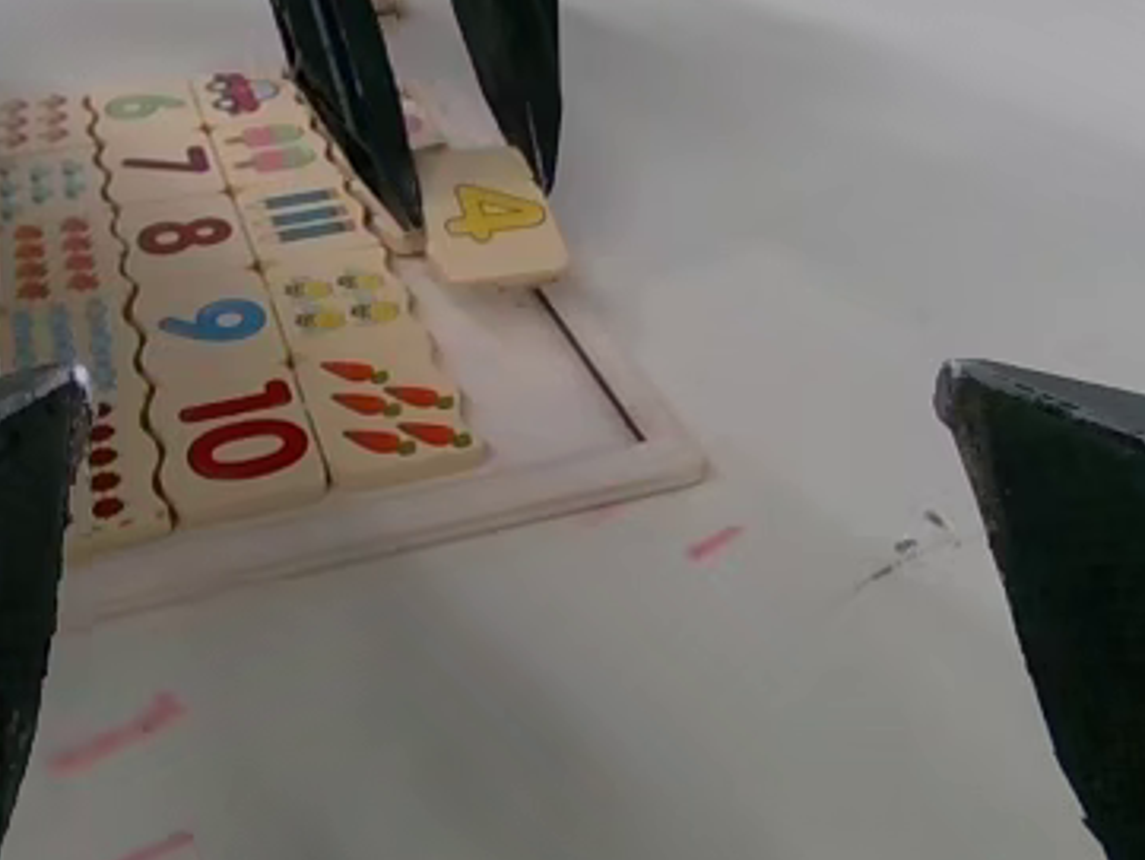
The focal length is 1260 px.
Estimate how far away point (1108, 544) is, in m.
0.080
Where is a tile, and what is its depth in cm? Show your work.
Position in the image: (493, 236)
Edge pixels: (425, 225), (547, 209)
Apparent span = sqrt((547 - 425)^2 + (225 - 209)^2) = 123 px
Actual span: about 2.7 cm
Depth = focal length * actual span / apparent span = 1260 * 2.7 / 123 = 27.7 cm
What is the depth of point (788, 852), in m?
0.168
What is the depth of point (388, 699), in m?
0.190
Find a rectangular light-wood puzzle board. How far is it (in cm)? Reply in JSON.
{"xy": [315, 404], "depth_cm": 24.6}
